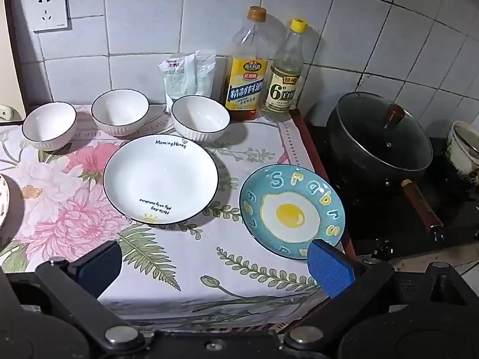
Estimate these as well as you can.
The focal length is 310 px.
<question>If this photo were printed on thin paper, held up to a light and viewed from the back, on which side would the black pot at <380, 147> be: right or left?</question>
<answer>left</answer>
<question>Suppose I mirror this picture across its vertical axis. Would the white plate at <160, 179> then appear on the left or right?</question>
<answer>right</answer>
